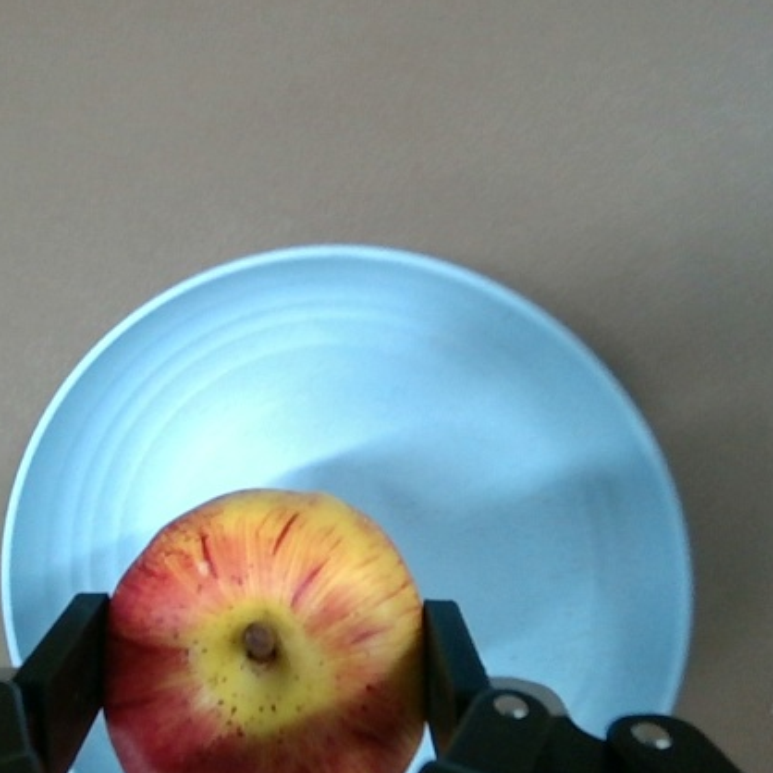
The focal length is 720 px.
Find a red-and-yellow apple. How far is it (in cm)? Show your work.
Position in the image: (265, 683)
Edge pixels: (108, 655), (418, 655)
Size in the image = 418 - 108 = 310 px
Real size: about 6.0 cm
Depth = focal length * real size / size in the image = 720 * 6.0 / 310 = 13.9 cm
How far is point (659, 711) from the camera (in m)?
0.198
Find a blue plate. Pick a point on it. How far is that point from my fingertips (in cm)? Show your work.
Where the fingertips would meet: at (265, 656), depth: about 16.4 cm
Blue plate: at (381, 378), depth: about 22.1 cm
Forward = object depth - fingertip depth = 22.1 - 16.4 = 5.7 cm
Right of the fingertips: about 3.2 cm
Down from the fingertips: about -6.4 cm
Total distance = sqrt(forward^2 + right^2 + down^2) = sqrt(5.7^2 + 3.2^2 + (-6.4)^2) = 9.1 cm
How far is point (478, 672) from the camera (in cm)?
12.5
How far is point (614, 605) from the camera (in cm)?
20.9
